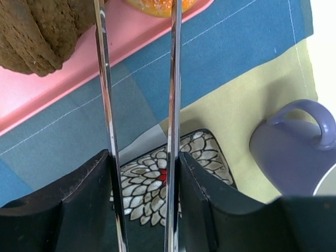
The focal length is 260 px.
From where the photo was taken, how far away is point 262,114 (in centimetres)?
29.6

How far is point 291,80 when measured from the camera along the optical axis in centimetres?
28.7

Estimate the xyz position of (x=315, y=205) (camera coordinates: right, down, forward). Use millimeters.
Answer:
(19, 10, 34)

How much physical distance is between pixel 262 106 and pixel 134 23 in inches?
6.53

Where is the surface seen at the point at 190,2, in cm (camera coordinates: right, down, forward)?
(1.7, -9.5, 20.0)

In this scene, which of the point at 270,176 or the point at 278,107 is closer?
the point at 270,176

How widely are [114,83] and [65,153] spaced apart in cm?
8.0

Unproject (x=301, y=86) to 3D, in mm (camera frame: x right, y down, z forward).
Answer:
(149, -44, 294)

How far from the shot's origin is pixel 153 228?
0.305 meters

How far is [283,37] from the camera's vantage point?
0.860 feet

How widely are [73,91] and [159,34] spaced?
86 millimetres

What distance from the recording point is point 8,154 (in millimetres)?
220

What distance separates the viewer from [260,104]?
0.289 m

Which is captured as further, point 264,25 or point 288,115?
point 288,115

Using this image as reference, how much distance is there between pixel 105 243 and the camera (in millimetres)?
288

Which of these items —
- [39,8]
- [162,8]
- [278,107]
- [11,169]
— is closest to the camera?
[39,8]

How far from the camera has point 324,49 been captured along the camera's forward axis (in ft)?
0.940

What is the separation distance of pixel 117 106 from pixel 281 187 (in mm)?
178

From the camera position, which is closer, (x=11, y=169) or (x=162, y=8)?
(x=162, y=8)

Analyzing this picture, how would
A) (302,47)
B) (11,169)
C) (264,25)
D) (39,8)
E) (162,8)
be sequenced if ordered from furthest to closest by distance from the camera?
(302,47), (264,25), (11,169), (162,8), (39,8)

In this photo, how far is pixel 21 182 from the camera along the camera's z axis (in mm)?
234

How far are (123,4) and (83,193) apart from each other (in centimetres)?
16.6

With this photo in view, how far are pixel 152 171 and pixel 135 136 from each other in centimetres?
4.3
